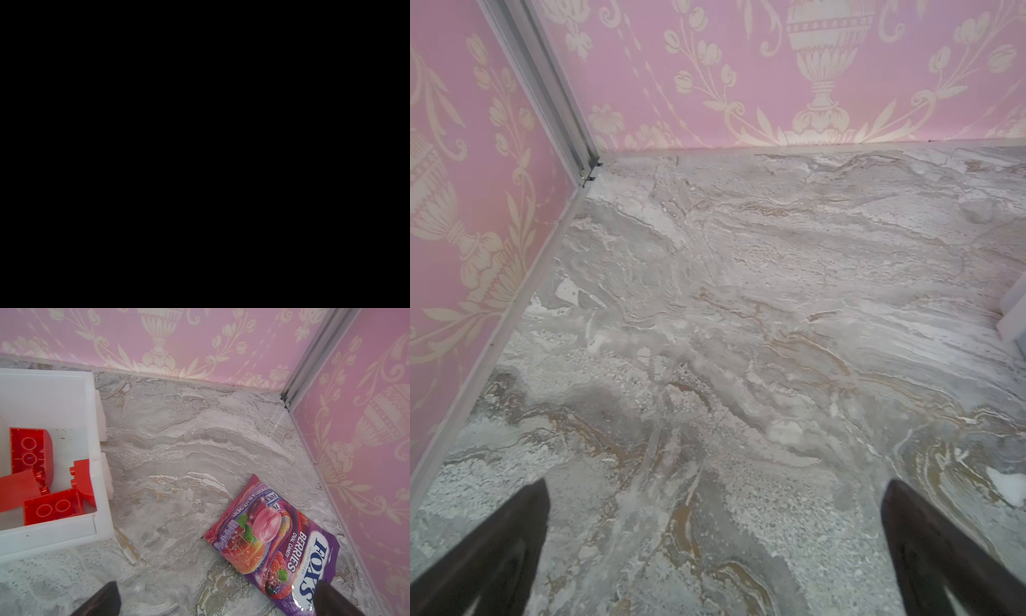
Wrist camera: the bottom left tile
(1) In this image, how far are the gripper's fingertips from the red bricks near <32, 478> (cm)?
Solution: About 22.7 centimetres.
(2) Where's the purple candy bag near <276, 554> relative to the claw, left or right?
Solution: Right.
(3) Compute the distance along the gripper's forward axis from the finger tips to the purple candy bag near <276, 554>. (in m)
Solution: About 0.107 metres.
